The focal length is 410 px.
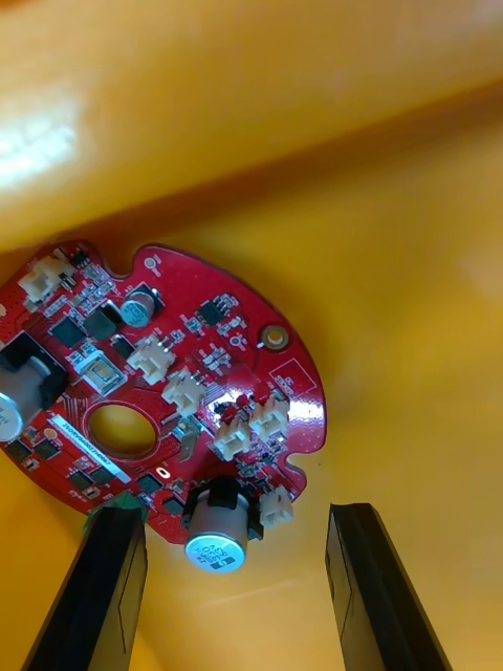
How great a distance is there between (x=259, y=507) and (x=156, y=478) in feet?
0.098

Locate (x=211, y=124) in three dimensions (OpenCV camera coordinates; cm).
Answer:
(-0.7, -4.4, 8.9)

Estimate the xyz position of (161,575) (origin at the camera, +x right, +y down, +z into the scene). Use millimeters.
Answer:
(-28, 87, 143)

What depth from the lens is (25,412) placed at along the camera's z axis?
0.296ft

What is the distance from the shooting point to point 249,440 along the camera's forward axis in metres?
0.100

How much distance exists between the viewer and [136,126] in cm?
8.8

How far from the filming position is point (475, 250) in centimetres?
10.1

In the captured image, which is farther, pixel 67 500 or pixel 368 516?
pixel 67 500

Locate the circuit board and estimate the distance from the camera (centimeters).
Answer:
(210,346), 9.6 centimeters

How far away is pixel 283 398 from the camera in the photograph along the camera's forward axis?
0.101 metres

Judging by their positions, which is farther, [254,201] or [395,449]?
[395,449]

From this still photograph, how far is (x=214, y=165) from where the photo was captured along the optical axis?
92 mm

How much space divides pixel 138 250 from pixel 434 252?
7.1 cm

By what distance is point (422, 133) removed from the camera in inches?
3.56

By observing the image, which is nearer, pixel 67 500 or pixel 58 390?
pixel 58 390

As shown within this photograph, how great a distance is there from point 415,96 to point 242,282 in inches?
2.15

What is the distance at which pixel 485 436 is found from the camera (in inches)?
4.86
